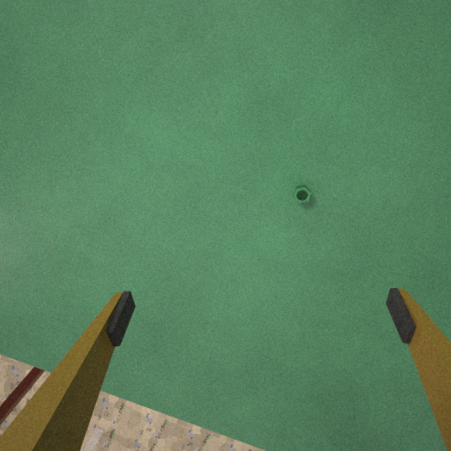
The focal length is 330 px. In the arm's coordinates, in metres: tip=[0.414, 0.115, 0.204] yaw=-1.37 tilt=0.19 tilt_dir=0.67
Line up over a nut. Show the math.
Nut: pixel (302, 199)
Spot straight below the gripper: (273, 189)
Gap right in the picture: about 0.017 m
Gap up in the picture: about -0.006 m
Picture right, in the arm's axes = (cos(yaw), sin(yaw)) = (cos(-1.37), sin(-1.37)) = (0.199, -0.980)
Picture up, in the arm's axes = (-sin(yaw), cos(yaw)) = (0.980, 0.199)
Move = gap right * picture right + gap up * picture up = 0.017 * (0.199, -0.980) + (-0.006) * (0.980, 0.199) = (-0.002, -0.018) m
Goal = tip + move = (0.414, 0.115) + (-0.002, -0.018) = (0.412, 0.097) m
Length of the move = sqrt((-0.002)^2 + (-0.018)^2) = 0.018 m
Lined up already (within 0.02 m)? 0.018 < 0.02, so yes
